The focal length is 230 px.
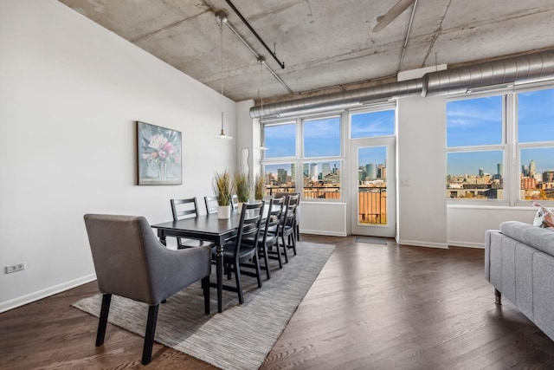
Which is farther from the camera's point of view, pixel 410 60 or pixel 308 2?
pixel 410 60

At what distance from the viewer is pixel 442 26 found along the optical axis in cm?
294

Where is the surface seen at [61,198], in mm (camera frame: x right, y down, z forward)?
(-2338, 151, 2480)

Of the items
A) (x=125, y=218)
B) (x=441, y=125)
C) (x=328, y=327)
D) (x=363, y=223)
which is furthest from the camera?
(x=363, y=223)

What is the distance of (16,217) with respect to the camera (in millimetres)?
2168

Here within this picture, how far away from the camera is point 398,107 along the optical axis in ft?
13.9

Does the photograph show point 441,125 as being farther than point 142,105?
Yes

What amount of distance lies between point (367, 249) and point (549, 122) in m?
3.61

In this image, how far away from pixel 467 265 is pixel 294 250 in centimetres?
238

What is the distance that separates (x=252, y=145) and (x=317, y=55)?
2509 millimetres

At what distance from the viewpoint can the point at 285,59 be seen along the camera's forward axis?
3730 millimetres

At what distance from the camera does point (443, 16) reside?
2.74 m

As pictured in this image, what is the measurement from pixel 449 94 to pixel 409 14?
1759 mm

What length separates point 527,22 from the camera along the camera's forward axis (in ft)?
9.45

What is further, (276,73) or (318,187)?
(318,187)

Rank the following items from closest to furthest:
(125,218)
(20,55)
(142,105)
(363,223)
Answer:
(125,218) → (20,55) → (142,105) → (363,223)

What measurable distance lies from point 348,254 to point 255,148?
3147mm

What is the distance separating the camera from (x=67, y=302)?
224 cm

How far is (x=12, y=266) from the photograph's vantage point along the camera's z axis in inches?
84.5

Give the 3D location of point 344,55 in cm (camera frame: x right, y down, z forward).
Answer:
(107, -206, 364)

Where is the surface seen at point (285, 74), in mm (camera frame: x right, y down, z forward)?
(153, -2063, 4250)

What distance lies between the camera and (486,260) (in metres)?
2.26

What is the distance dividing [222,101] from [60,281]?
4.04 metres
